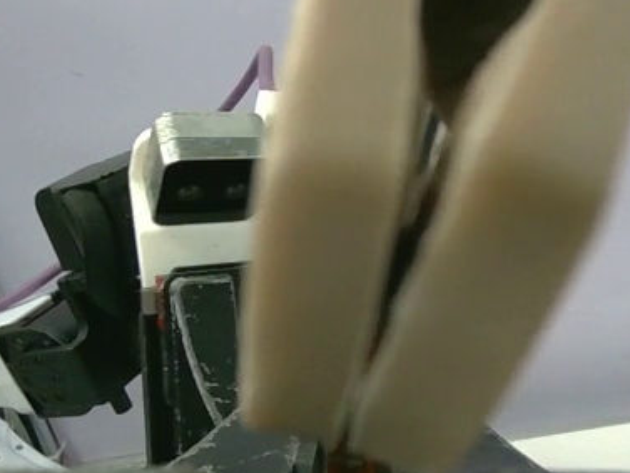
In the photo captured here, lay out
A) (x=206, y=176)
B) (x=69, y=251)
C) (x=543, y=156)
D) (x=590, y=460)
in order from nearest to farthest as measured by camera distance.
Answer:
(x=543, y=156) < (x=206, y=176) < (x=69, y=251) < (x=590, y=460)

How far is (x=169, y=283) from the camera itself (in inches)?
10.53

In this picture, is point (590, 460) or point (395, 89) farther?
point (590, 460)

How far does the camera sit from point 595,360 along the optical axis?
2.553 feet

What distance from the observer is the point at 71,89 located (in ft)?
2.225

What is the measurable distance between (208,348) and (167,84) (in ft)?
1.507

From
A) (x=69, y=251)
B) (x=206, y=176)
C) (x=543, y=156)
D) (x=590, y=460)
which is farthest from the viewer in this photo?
(x=590, y=460)

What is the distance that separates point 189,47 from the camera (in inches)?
25.88

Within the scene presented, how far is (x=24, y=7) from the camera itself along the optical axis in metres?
0.651

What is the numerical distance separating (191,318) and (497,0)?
0.209 meters

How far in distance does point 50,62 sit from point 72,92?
31 mm

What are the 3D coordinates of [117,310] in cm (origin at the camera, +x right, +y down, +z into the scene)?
(-9.6, 3.6, 36.2)

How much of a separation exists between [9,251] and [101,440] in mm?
240

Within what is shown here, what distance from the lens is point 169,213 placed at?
27.2 centimetres

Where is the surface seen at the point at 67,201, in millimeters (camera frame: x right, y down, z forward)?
(-112, -16, 338)

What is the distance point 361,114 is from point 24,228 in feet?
2.413

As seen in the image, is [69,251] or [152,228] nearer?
[152,228]

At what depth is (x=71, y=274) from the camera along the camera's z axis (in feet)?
1.194

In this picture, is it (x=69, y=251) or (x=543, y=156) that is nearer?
(x=543, y=156)

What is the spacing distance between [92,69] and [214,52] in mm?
112

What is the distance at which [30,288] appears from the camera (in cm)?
42.0

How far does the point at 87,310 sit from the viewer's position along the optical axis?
0.367 meters

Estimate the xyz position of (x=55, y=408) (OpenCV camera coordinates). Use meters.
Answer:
(-0.141, 0.094, 0.401)
